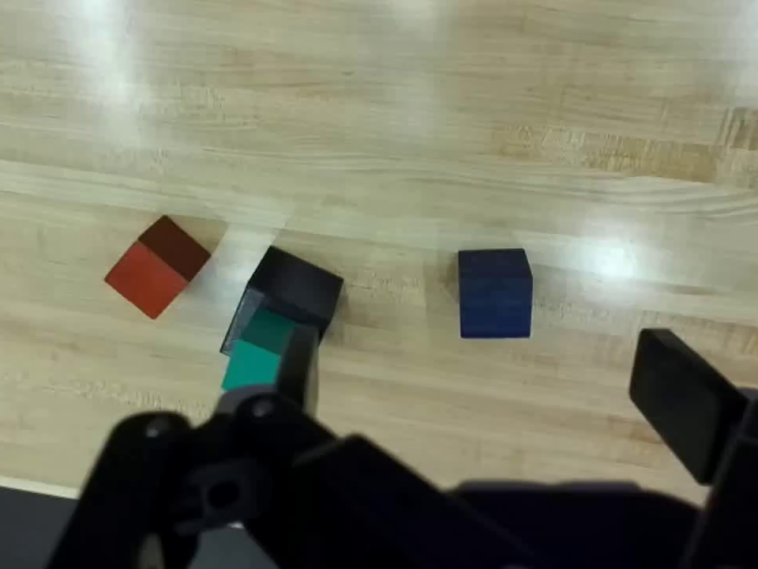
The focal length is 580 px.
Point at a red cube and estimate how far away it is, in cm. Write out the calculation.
Location: (165, 258)
Opposite edges: (128, 299), (187, 234)
Apparent size = sqrt((187 - 128)^2 + (299 - 234)^2) = 88 px
Real size ≈ 6.8 cm
Distance from the camera = focal length * real size / apparent size = 580 * 6.8 / 88 = 44.8 cm
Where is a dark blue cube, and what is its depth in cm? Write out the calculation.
Location: (494, 271)
Opposite edges: (495, 250), (495, 337)
Apparent size = 337 - 250 = 87 px
Real size ≈ 6.6 cm
Distance from the camera = focal length * real size / apparent size = 580 * 6.6 / 87 = 44.0 cm
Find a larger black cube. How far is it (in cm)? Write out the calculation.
Location: (294, 289)
Opposite edges: (241, 296), (324, 333)
Apparent size = sqrt((324 - 241)^2 + (333 - 296)^2) = 91 px
Real size ≈ 6.5 cm
Distance from the camera = focal length * real size / apparent size = 580 * 6.5 / 91 = 41.4 cm
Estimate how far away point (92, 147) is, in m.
0.45
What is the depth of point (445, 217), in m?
0.44
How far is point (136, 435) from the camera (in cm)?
10.2
